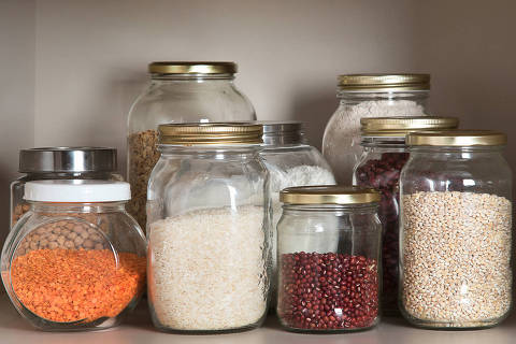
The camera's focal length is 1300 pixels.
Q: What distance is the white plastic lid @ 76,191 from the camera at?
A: about 42.2 in
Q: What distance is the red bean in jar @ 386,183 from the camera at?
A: about 44.1 in
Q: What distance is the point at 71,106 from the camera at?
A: about 53.7 in
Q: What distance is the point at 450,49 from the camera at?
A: about 49.7 in
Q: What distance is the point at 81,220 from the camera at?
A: about 42.9 in
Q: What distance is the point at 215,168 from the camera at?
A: about 42.0 in
